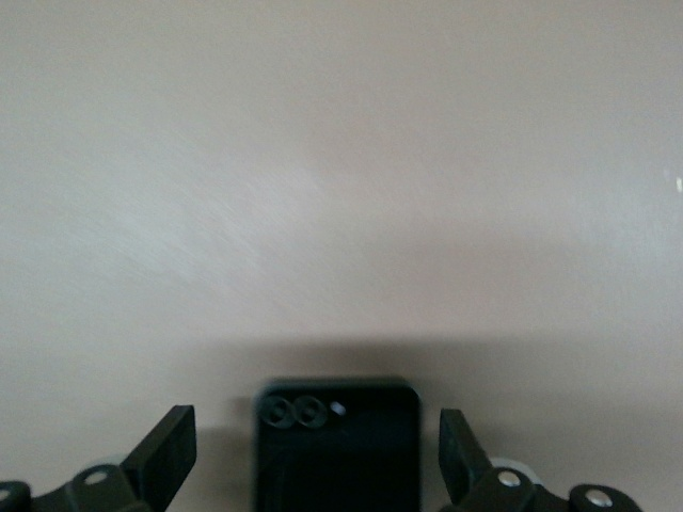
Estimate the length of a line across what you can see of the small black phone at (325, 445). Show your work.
Real span ~ 7.0 cm
Edges: (256, 445), (418, 445)
Span in the image = 418 - 256 = 162 px
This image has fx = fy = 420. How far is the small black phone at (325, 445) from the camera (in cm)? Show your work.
Distance = focal length * real span / span in the image = 420 * 7.0 / 162 = 18.1 cm
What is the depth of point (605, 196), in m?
0.21
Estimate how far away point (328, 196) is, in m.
0.20
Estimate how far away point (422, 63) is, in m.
0.21
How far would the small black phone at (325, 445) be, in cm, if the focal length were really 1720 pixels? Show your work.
Distance = focal length * real span / span in the image = 1720 * 7.0 / 162 = 74.3 cm
